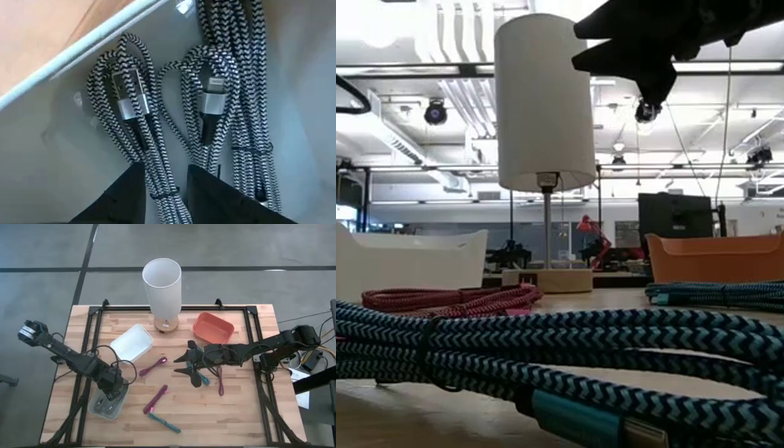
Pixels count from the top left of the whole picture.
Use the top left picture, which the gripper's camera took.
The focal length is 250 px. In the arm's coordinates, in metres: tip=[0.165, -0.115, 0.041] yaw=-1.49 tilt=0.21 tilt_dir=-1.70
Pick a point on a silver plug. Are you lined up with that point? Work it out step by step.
Silver plug: pixel (127, 108)
Spot straight below the gripper: (157, 150)
Gap right in the picture ≈ -0.014 m
Gap up in the picture ≈ 0.023 m
Picture right, in the arm's axes = (cos(yaw), sin(yaw)) = (cos(-1.49), sin(-1.49)) = (0.081, -0.997)
Picture up, in the arm's axes = (-sin(yaw), cos(yaw)) = (0.997, 0.081)
Move = gap right × picture right + gap up × picture up = -0.014 × (0.081, -0.997) + 0.023 × (0.997, 0.081) = (0.022, 0.016) m
New position = tip + move = (0.165, -0.115) + (0.022, 0.016) = (0.187, -0.099) m
Distance to move = √(0.022² + 0.016²) = 0.027 m
Lined up (within 0.02 m)? 0.027 ≥ 0.02, so no
